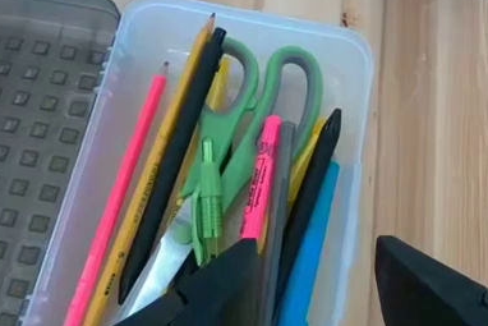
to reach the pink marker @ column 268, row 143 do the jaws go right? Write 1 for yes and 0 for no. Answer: 0
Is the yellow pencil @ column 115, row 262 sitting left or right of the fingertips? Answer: left
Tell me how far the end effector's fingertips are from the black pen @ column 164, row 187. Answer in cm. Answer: 12.0 centimeters
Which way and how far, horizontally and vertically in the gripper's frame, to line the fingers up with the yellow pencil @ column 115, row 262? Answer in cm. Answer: 9.1 centimeters to the left, 4.9 centimeters down
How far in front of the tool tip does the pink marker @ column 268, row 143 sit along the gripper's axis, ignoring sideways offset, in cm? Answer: 10.5 centimeters
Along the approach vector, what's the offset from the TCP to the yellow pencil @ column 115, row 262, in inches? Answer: 3.1 inches
